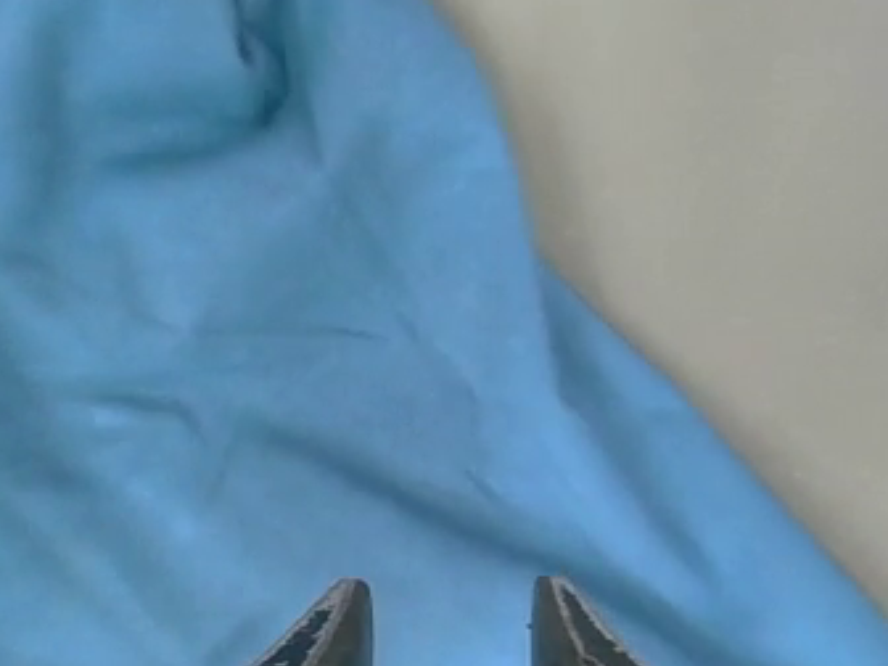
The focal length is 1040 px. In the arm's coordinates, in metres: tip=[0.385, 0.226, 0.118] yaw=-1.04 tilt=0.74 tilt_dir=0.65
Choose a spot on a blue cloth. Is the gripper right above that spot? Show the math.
Blue cloth: at (96, 305)
Where the gripper would land: (498, 483)
Gap right in the picture ≈ -0.099 m
Gap up in the picture ≈ 0.042 m
Picture right, in the arm's axes = (cos(yaw), sin(yaw)) = (cos(-1.04), sin(-1.04)) = (0.506, -0.862)
Picture up, in the arm's axes = (-sin(yaw), cos(yaw)) = (0.862, 0.506)
Move = gap right × picture right + gap up × picture up = -0.099 × (0.506, -0.862) + 0.042 × (0.862, 0.506) = (-0.014, 0.107) m
Goal = tip + move = (0.385, 0.226) + (-0.014, 0.107) = (0.371, 0.333) m
Length of the move = √((-0.014)² + 0.107²) = 0.108 m
Lined up (within 0.02 m)? 0.108 ≥ 0.02, so no
